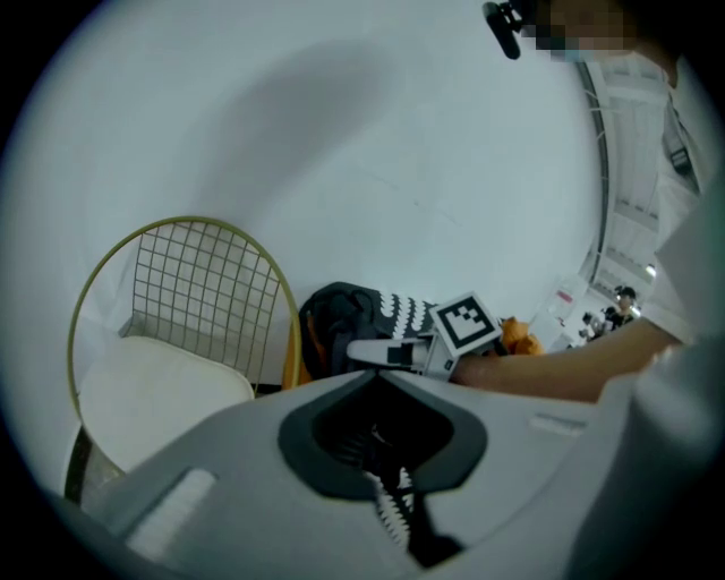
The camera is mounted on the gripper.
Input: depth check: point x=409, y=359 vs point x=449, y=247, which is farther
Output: point x=449, y=247
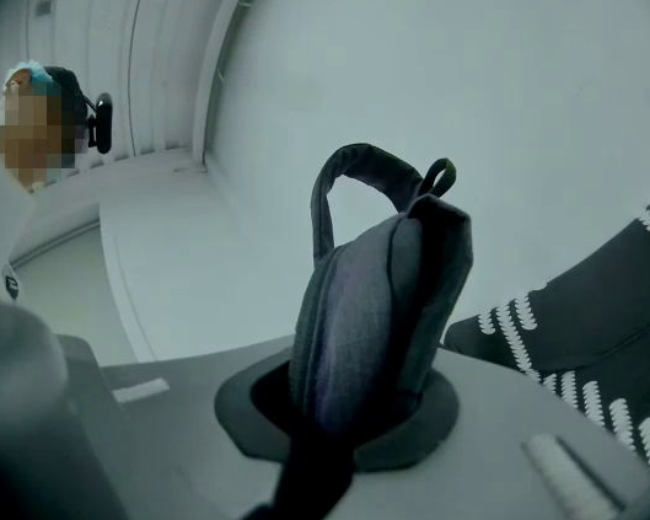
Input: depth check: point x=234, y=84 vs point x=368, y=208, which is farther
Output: point x=234, y=84
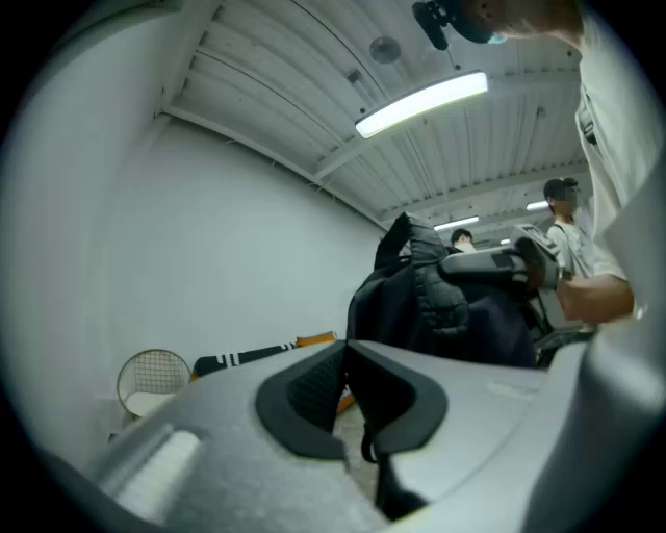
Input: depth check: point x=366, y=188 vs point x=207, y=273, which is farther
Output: point x=366, y=188
